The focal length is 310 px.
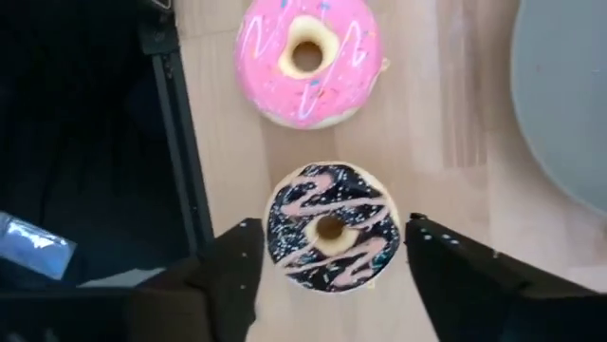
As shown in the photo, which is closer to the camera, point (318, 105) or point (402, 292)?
point (318, 105)

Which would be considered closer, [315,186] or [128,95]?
[315,186]

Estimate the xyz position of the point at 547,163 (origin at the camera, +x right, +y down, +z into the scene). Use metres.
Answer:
(0.142, -0.005, 0.177)

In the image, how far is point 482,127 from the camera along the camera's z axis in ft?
0.626

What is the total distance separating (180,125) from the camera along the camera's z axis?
0.669 feet

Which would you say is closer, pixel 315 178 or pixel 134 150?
pixel 315 178

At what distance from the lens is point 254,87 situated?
6.64 inches

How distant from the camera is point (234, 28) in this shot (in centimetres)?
19.2

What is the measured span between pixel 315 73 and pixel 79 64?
164 mm

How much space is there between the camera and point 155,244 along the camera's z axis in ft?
0.717

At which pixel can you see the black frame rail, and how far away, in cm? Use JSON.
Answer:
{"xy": [180, 142], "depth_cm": 20.6}

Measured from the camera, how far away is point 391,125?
7.68 inches

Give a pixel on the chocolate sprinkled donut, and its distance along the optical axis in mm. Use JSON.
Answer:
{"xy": [331, 211], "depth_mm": 174}

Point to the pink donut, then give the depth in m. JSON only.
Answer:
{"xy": [308, 57], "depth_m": 0.172}

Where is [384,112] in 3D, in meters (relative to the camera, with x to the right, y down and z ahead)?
(0.051, -0.038, 0.194)

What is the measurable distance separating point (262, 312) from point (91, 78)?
20.0cm

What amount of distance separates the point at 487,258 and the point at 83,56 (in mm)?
251

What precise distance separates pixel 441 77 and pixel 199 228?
7.37 inches

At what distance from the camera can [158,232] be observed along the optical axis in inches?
8.54

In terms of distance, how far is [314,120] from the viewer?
167mm
